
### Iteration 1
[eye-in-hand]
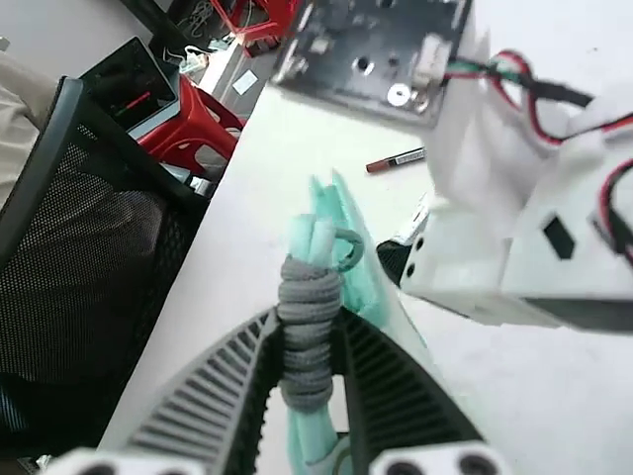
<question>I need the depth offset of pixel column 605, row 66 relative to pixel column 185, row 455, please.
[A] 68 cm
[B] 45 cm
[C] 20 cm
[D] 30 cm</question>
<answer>D</answer>
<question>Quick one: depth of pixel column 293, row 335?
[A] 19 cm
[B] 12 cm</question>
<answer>B</answer>

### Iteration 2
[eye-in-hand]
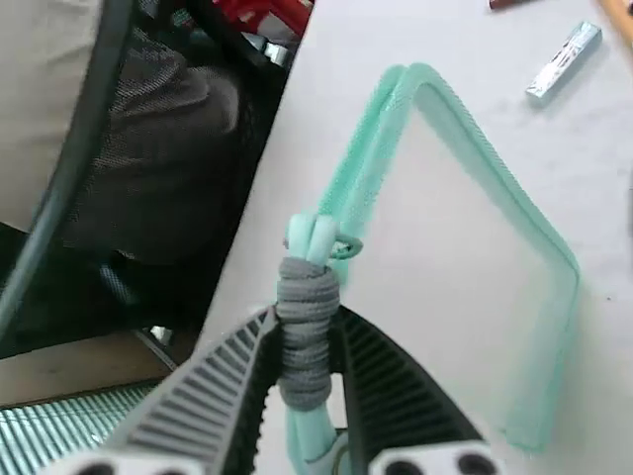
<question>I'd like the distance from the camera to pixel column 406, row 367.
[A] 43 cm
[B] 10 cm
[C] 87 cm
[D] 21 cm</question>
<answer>B</answer>
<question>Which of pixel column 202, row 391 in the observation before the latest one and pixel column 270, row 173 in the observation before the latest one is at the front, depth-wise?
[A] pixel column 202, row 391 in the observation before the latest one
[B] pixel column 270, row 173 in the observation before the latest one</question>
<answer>A</answer>

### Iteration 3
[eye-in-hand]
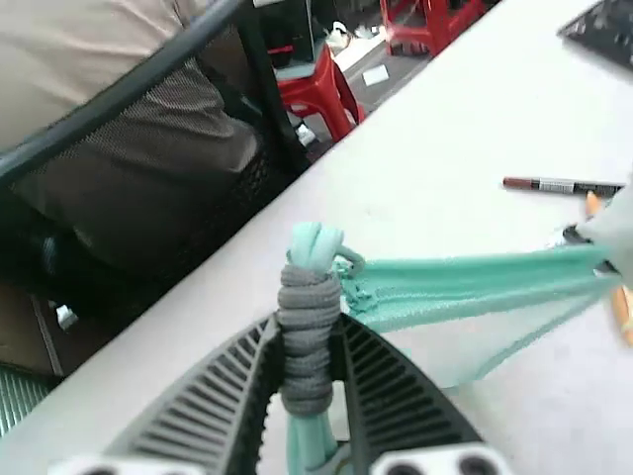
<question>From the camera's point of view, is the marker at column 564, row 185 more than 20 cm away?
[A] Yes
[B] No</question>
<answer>A</answer>
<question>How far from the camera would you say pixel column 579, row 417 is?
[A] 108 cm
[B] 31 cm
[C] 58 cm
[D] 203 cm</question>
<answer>B</answer>
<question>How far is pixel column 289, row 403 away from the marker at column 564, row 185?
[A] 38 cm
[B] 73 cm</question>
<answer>A</answer>
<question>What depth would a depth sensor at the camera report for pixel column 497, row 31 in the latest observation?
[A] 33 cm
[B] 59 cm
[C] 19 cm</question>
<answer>B</answer>
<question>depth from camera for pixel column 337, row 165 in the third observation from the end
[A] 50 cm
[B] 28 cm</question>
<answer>A</answer>
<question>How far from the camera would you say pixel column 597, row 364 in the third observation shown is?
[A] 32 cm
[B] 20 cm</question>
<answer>A</answer>
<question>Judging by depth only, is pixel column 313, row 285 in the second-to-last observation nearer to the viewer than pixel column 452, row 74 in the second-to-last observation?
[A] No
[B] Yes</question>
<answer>B</answer>
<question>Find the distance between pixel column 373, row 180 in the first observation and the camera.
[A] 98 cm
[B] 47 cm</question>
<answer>B</answer>
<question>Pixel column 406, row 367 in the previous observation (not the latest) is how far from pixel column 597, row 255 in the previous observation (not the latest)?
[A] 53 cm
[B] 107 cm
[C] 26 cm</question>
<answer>C</answer>
